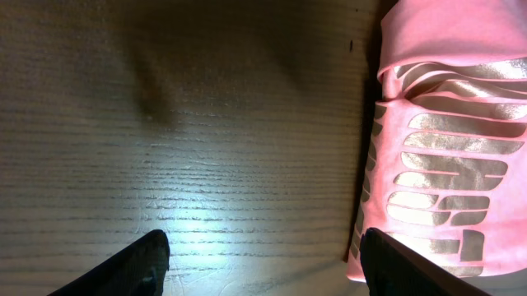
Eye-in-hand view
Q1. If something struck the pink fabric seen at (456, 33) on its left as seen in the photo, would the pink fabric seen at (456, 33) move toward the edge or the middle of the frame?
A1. The edge

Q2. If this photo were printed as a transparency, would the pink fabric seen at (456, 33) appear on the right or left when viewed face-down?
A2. Left

